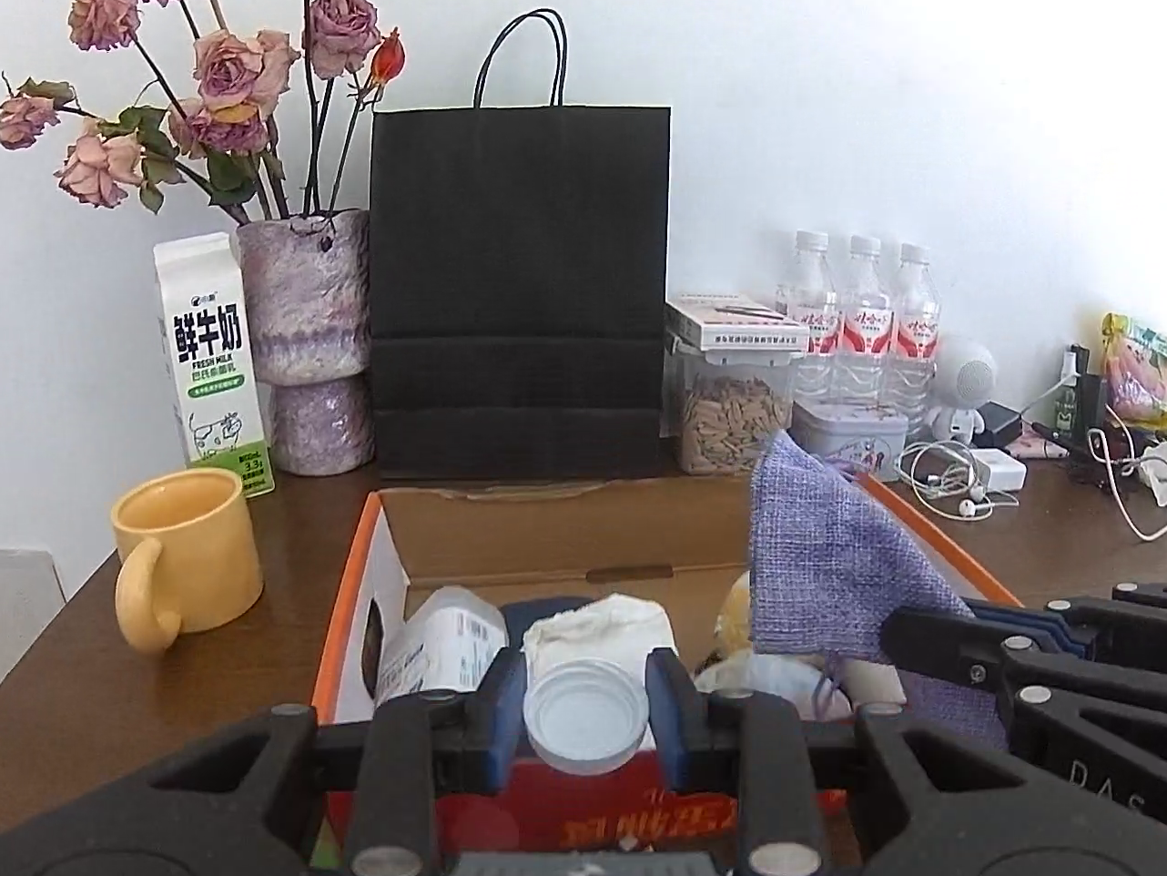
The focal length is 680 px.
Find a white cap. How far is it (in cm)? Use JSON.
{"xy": [583, 709], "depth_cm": 13.4}
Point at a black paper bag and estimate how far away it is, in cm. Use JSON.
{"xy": [518, 229], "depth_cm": 52.7}
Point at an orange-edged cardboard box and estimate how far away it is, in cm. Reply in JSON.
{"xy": [670, 541], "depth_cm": 44.8}
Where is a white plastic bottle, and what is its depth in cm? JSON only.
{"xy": [867, 323], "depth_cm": 63.2}
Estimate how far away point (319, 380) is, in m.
0.555
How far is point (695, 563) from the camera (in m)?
0.459
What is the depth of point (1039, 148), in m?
0.600
